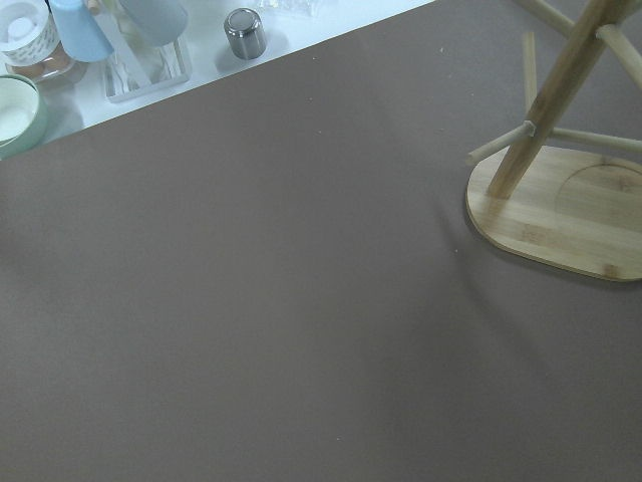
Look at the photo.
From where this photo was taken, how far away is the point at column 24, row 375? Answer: The depth is 48.6 centimeters.
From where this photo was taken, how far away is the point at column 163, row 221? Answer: The depth is 53.5 centimeters.
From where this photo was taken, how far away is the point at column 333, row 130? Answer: The depth is 55.7 centimeters.
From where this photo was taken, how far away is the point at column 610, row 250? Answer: The depth is 46.7 centimeters.
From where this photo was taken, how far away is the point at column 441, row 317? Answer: The depth is 46.7 centimeters.
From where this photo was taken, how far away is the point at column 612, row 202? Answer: The depth is 48.5 centimeters.
